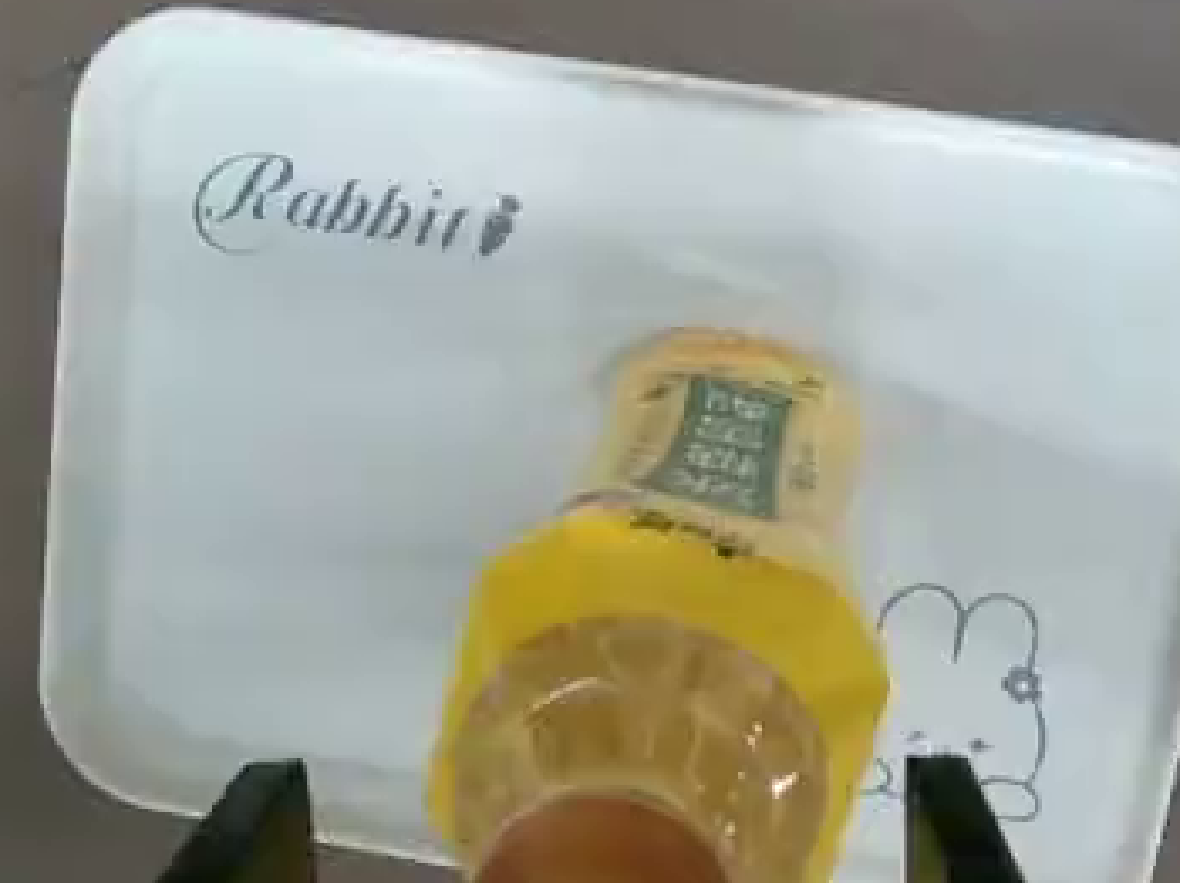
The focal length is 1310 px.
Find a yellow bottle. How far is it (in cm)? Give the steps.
Pixel: (665, 699)
Endpoints: (456, 675), (851, 791)
Apparent span = sqrt((851 - 456)**2 + (791 - 675)**2) = 412 px
Physical span ~ 5.5 cm
Depth = focal length * physical span / apparent span = 1310 * 5.5 / 412 = 17.5 cm
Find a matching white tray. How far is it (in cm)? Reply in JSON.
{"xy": [365, 257], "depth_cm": 34.3}
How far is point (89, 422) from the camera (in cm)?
35.6
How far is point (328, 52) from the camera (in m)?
0.334
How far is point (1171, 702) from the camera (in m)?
0.343
